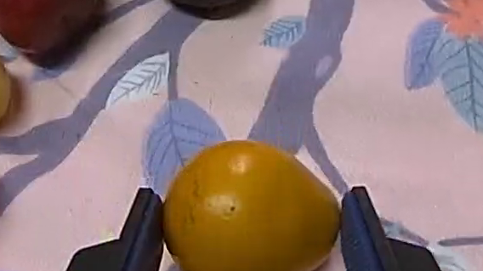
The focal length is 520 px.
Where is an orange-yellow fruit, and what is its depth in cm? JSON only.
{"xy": [252, 227], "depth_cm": 10.9}
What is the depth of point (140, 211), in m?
0.110
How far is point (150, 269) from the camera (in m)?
0.104
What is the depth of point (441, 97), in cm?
15.4
